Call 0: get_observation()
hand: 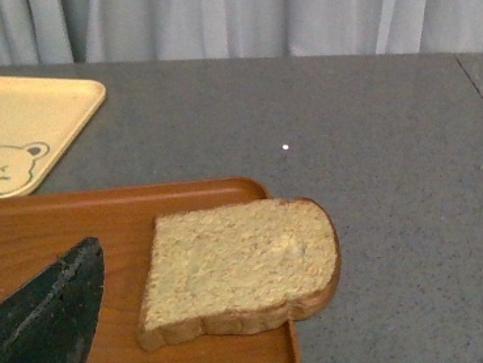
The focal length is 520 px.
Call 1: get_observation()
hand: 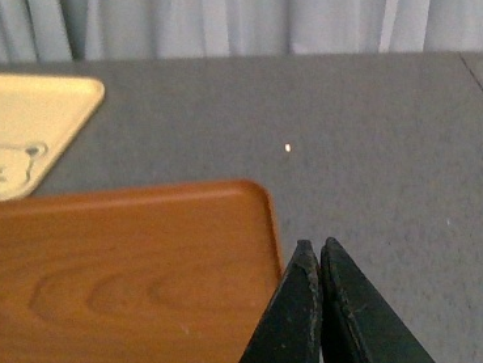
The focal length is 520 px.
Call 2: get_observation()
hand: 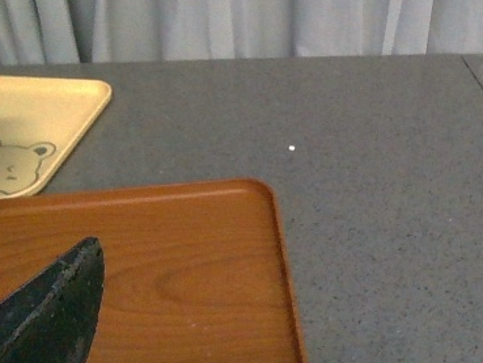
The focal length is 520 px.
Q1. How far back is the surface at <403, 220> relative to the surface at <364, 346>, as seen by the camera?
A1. 0.089 metres.

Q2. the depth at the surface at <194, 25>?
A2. 0.681 metres.

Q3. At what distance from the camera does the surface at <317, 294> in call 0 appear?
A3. 0.352 metres.

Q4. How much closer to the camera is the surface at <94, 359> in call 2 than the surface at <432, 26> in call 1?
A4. 0.302 metres.

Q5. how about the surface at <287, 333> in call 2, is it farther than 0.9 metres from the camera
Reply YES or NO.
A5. NO.

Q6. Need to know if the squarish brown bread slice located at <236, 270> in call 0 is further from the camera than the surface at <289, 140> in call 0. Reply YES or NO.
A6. NO.

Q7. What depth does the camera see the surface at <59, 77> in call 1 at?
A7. 0.645 metres.

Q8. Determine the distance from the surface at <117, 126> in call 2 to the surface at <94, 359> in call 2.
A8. 0.294 metres.

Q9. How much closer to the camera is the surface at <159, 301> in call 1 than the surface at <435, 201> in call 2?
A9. 0.071 metres.

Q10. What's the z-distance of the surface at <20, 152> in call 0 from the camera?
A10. 0.553 metres.

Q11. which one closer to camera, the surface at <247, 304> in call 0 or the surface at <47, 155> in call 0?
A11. The surface at <247, 304> in call 0.

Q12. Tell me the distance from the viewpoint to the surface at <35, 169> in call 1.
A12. 0.520 metres.

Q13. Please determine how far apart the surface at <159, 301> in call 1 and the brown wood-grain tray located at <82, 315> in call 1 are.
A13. 0.054 metres.

